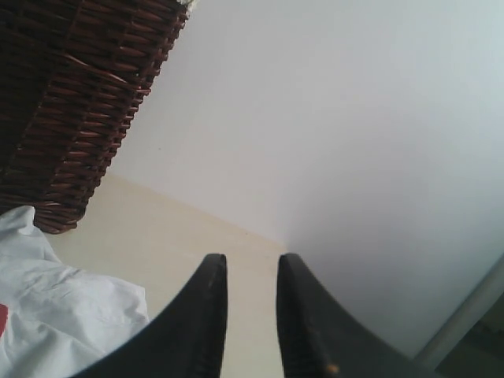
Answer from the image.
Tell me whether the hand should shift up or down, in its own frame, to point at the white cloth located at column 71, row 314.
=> down
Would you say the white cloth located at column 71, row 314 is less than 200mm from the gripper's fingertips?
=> no
